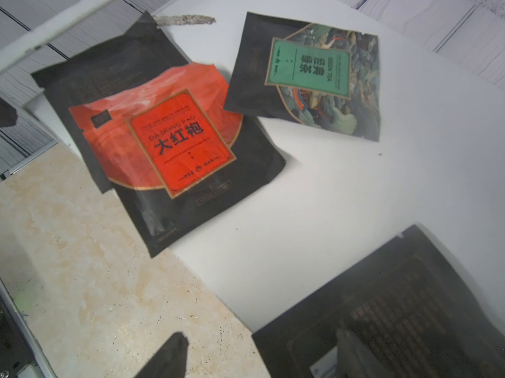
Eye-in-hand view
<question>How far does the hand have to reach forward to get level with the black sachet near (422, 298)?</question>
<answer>0.4 in</answer>
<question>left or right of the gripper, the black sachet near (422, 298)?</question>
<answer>Right</answer>
